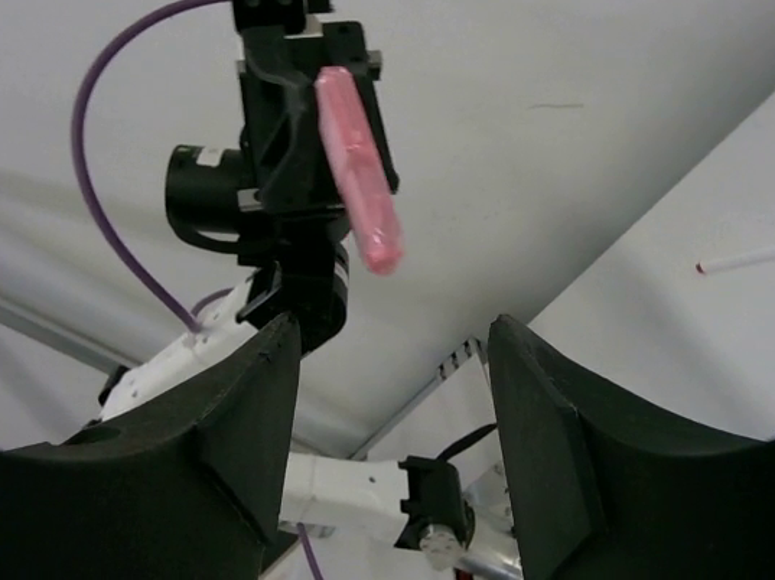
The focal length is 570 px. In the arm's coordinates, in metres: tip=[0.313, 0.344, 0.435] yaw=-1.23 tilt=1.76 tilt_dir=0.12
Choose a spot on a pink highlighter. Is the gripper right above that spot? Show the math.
Pink highlighter: pixel (355, 162)
Spot straight below the gripper: below the image
Offset right in the image ≈ 0.009 m
Offset up in the image ≈ 0.050 m
Image right, in the arm's axes = (cos(yaw), sin(yaw)) = (cos(-1.23), sin(-1.23)) = (0.334, -0.942)
Image up, in the arm's axes = (-sin(yaw), cos(yaw)) = (0.942, 0.334)
Move = offset right × image right + offset up × image up = 0.009 × (0.334, -0.942) + 0.050 × (0.942, 0.334) = (0.050, 0.008) m
Goal = tip + move = (0.313, 0.344) + (0.050, 0.008) = (0.363, 0.352) m
Length of the move = √(0.050² + 0.008²) = 0.051 m
Lined up (within 0.02 m)? 0.051 ≥ 0.02, so no
